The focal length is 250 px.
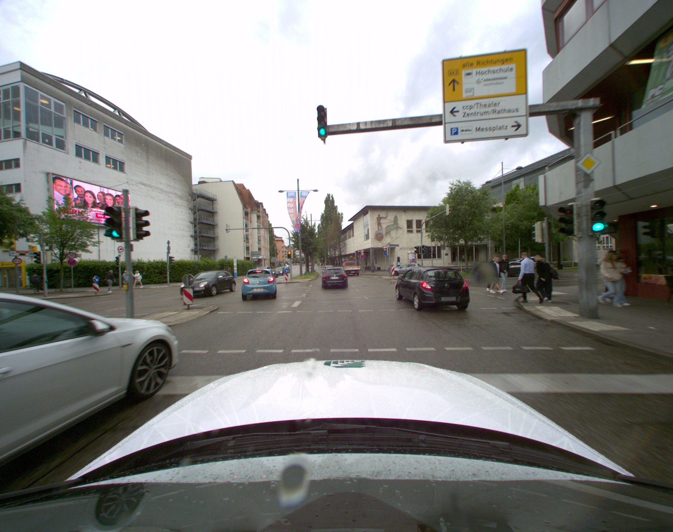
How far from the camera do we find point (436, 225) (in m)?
25.6

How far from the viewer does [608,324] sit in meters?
5.67

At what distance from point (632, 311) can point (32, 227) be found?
3313 centimetres

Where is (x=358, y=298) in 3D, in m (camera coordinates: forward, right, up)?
(11.57, 0.82, -1.55)

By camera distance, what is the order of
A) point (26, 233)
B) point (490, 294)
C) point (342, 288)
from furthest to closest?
point (26, 233) → point (342, 288) → point (490, 294)

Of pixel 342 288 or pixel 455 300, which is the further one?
pixel 342 288

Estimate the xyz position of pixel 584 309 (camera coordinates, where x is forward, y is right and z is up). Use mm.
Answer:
(6601, 6384, -1158)

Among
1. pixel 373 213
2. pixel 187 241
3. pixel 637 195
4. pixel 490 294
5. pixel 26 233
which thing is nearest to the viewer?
pixel 637 195

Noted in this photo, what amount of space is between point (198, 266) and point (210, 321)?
29115 millimetres

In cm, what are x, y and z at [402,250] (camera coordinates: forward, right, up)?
(3955, 956, 215)

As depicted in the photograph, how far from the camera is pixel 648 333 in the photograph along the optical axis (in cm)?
493

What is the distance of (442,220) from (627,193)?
21252 millimetres

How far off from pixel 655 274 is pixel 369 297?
392 inches

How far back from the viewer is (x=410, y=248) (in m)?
39.8

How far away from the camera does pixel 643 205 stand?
781 cm

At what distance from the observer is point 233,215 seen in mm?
59118

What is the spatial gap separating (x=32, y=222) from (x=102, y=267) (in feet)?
31.1

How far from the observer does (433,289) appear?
25.5ft

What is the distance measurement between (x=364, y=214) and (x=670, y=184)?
36.2 meters

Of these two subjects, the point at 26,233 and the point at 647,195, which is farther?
the point at 26,233

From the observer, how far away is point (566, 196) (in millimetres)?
8264

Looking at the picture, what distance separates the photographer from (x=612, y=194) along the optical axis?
6876 millimetres

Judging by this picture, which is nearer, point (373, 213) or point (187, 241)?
point (373, 213)
